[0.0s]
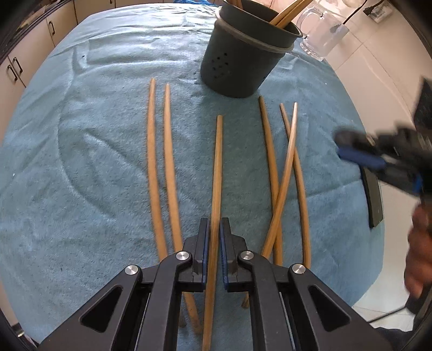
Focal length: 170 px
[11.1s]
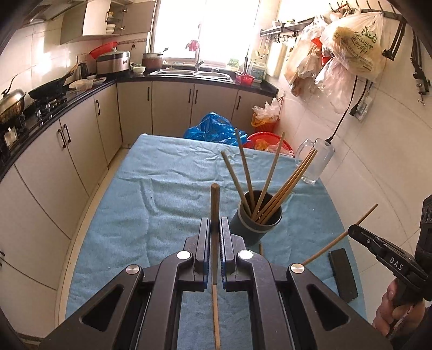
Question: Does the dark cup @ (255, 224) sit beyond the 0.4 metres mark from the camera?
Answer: No.

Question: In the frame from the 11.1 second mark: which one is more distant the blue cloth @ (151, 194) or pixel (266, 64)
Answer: Pixel (266, 64).

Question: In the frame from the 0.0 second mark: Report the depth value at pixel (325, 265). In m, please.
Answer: Approx. 0.147 metres.

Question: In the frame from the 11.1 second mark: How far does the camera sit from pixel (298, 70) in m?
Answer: Approx. 0.710 metres.

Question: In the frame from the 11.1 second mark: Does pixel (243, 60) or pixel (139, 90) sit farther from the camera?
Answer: Pixel (243, 60).

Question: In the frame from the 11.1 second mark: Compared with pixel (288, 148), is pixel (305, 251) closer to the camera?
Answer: Yes.

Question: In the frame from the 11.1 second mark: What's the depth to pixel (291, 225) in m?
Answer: Approx. 0.387 metres.

